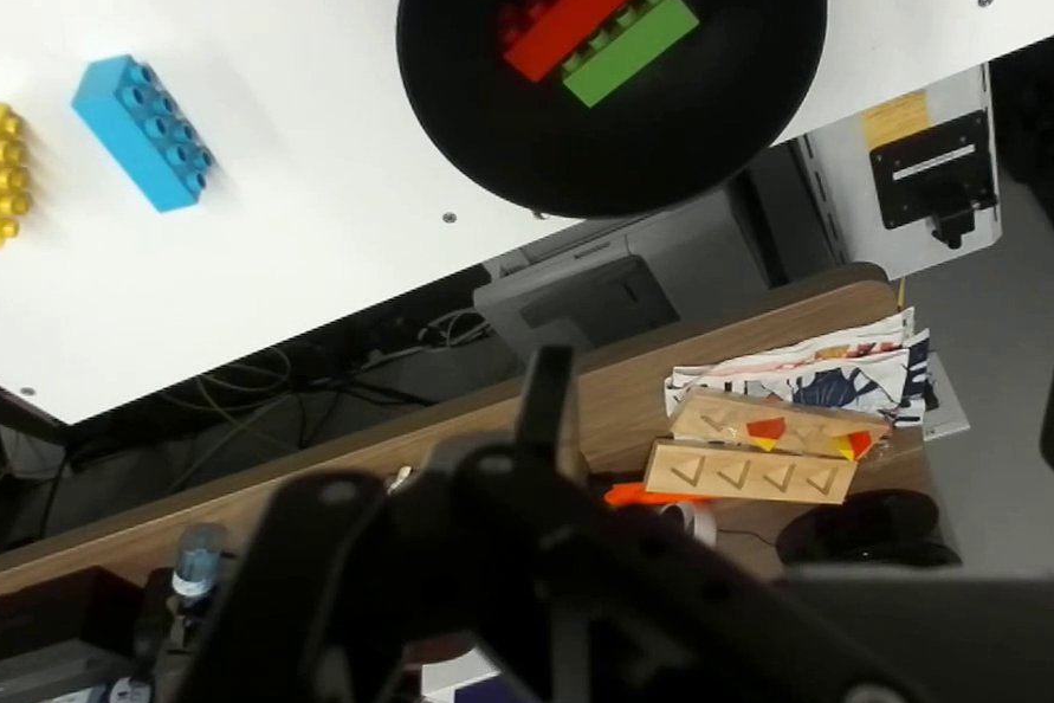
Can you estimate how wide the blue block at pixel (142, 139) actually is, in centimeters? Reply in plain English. The blue block at pixel (142, 139) is roughly 3.7 centimeters across.
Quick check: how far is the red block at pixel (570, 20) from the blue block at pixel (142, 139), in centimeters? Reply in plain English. The segment joining the red block at pixel (570, 20) and the blue block at pixel (142, 139) has a length of 19.5 centimeters.
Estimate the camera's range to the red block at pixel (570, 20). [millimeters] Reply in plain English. In this image, the depth of the red block at pixel (570, 20) is roughly 364 millimeters.
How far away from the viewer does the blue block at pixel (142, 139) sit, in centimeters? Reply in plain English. The blue block at pixel (142, 139) appears at a camera distance of 38.1 centimeters.
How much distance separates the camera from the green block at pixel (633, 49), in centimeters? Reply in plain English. The green block at pixel (633, 49) has a depth from the camera of 38.0 centimeters.
